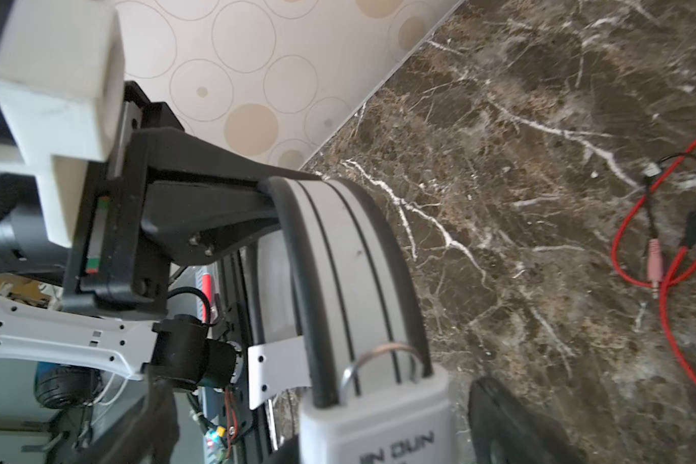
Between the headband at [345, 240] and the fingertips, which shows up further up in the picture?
the headband at [345, 240]
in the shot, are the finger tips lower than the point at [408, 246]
yes
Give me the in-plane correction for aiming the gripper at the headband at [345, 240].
right by 0.8 cm, up by 3.0 cm
